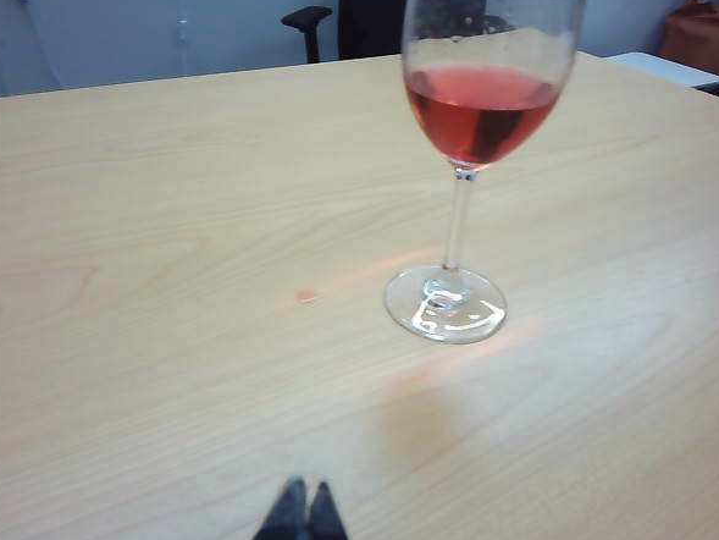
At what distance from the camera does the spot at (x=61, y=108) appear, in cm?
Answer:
Approximately 59.6 cm.
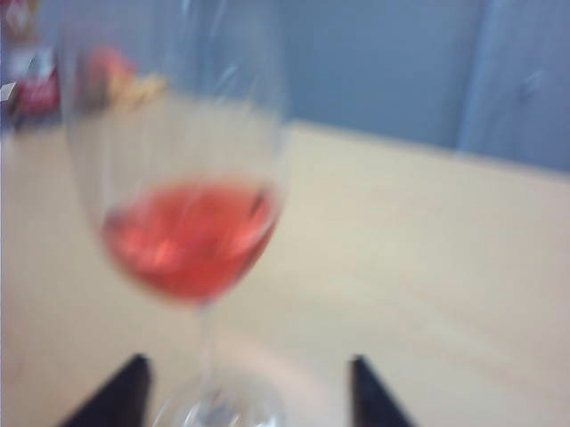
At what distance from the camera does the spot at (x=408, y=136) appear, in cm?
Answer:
Approximately 203.6 cm.
